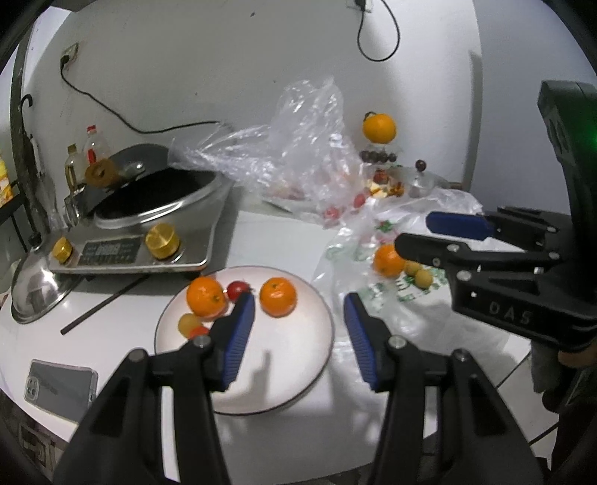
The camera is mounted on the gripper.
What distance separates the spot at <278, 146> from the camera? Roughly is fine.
Roughly 352 millimetres from the viewpoint.

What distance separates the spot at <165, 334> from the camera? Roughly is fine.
Roughly 190 millimetres from the viewpoint.

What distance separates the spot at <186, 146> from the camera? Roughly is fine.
Roughly 382 millimetres from the viewpoint.

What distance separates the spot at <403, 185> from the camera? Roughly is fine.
Roughly 458 millimetres from the viewpoint.

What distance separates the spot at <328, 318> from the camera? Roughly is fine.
Roughly 209 millimetres from the viewpoint.

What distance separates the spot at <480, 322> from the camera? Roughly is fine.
Roughly 205 millimetres from the viewpoint.

